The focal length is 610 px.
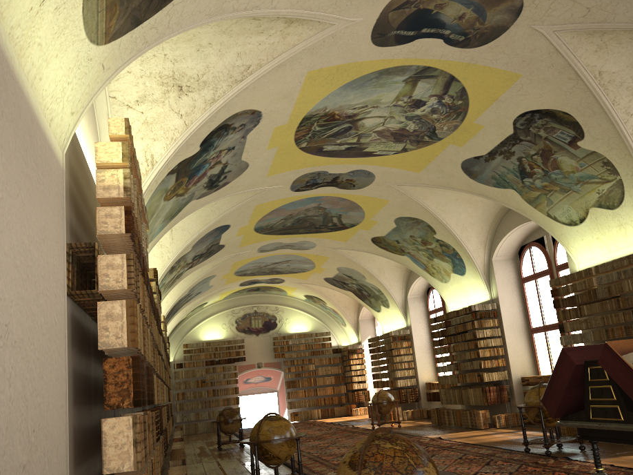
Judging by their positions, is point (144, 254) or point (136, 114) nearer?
point (144, 254)

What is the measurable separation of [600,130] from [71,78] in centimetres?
1066

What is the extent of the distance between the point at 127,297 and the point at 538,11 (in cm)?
789

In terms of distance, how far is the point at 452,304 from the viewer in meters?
22.8

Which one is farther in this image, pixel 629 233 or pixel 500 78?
pixel 629 233

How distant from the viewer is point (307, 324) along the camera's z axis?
3635cm

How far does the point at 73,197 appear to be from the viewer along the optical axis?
678 centimetres

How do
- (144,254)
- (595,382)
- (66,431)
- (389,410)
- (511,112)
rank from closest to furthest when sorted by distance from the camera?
(66,431)
(595,382)
(144,254)
(511,112)
(389,410)

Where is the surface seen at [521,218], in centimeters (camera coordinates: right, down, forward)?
(613, -56, 1826)

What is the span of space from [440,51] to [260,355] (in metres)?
26.8

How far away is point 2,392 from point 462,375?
61.4 ft

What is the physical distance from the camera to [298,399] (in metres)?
35.1

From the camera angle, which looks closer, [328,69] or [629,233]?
[328,69]

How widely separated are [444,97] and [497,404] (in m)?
11.5

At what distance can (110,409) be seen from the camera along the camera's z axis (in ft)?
18.7

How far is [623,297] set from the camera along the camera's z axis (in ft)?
42.4

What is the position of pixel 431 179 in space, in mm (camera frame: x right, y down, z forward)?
(3190, -1598, 17005)

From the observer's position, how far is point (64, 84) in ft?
17.1

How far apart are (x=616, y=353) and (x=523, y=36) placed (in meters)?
6.80

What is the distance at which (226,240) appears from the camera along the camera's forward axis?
2090 cm

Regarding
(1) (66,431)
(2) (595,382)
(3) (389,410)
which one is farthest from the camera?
(3) (389,410)

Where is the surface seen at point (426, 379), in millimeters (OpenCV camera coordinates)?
(4827, 6221, 26723)

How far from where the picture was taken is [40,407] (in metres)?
4.21
